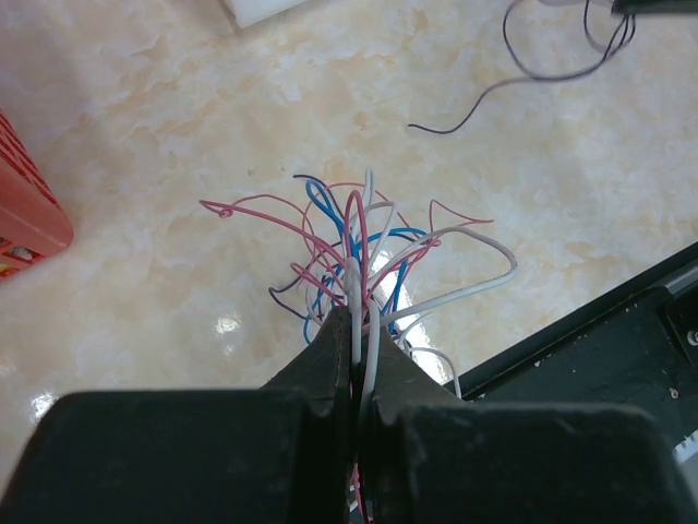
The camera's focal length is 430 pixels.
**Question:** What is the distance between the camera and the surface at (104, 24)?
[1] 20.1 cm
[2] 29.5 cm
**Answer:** 2

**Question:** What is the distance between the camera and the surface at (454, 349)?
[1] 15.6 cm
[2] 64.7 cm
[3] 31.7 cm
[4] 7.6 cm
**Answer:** 3

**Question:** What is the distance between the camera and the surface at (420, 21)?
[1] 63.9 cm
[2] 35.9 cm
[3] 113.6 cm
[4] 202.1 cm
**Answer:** 2

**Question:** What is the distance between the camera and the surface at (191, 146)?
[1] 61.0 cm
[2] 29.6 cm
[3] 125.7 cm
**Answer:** 2

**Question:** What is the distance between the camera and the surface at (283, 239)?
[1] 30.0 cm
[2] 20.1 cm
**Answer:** 1

